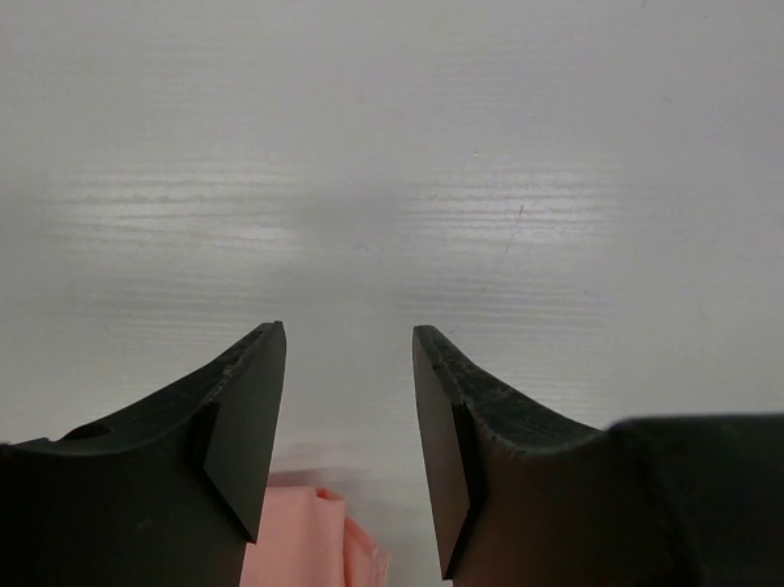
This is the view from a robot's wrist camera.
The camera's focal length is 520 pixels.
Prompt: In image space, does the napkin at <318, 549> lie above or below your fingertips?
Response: In the picture, the napkin at <318, 549> is below the fingertips.

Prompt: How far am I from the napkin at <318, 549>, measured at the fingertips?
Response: Estimated at 0.155 meters.

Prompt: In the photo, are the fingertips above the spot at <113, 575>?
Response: Yes.

